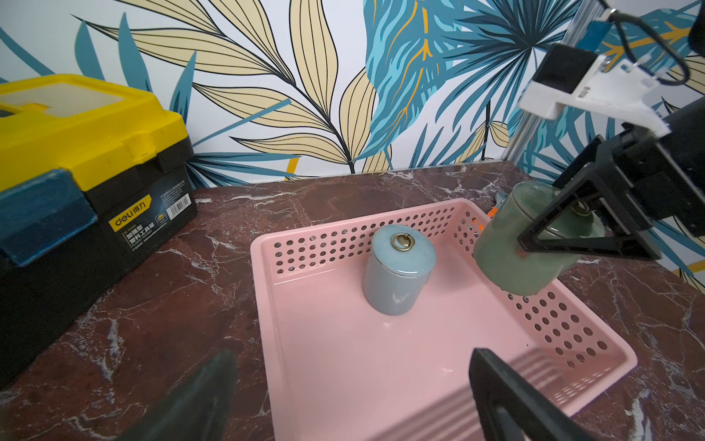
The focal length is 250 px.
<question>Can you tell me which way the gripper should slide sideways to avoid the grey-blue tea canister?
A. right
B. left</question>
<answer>B.</answer>
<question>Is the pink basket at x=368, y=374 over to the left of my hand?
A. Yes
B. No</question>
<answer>B.</answer>
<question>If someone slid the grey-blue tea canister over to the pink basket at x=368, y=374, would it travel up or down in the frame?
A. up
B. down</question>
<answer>B.</answer>
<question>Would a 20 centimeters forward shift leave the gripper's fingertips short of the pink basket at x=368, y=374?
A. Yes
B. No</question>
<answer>B.</answer>
